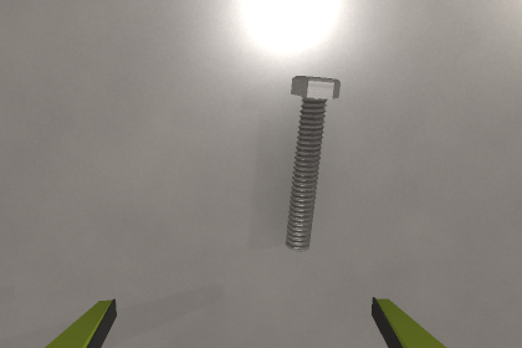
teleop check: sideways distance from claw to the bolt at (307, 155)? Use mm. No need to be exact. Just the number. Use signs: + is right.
19
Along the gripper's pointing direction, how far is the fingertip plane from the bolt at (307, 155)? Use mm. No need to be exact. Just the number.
19
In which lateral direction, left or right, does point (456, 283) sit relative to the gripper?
right
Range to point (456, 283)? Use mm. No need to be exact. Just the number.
132
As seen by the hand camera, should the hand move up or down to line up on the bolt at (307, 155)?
up
